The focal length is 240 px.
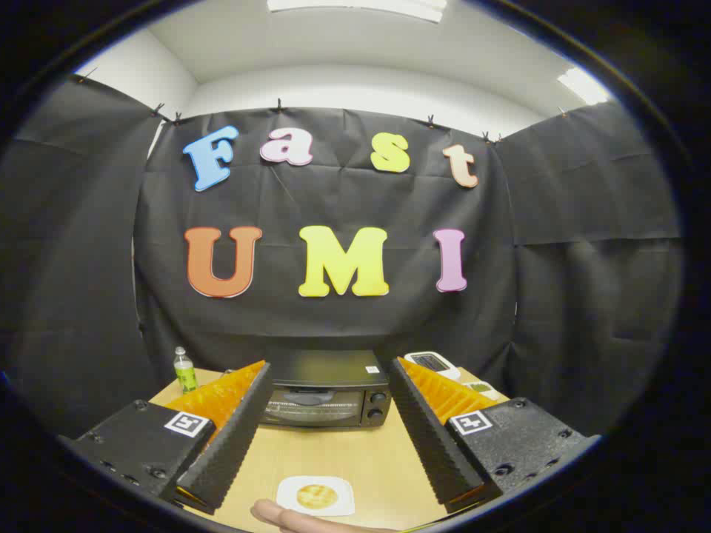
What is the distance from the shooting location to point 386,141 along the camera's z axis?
1.059 metres

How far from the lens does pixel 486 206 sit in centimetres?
108.9

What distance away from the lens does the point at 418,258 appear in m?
0.985

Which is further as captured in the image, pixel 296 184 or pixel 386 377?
pixel 296 184

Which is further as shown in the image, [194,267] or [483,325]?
[483,325]

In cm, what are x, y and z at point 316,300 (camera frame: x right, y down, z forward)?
(-14.3, 14.6, 88.4)

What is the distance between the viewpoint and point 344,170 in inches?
39.25

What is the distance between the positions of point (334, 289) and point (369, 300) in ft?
0.467

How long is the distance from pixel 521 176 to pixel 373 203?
36.07 inches

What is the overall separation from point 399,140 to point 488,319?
109.6 cm

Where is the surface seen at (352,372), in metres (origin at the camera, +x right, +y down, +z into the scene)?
(-0.001, 0.290, 0.529)

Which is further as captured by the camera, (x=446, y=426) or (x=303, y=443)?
(x=303, y=443)

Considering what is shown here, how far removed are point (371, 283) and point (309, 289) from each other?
0.787 ft

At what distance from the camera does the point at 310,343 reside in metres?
0.841

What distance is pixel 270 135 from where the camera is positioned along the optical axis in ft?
3.114

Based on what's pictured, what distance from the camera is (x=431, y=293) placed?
953 millimetres

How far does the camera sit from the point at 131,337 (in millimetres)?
611
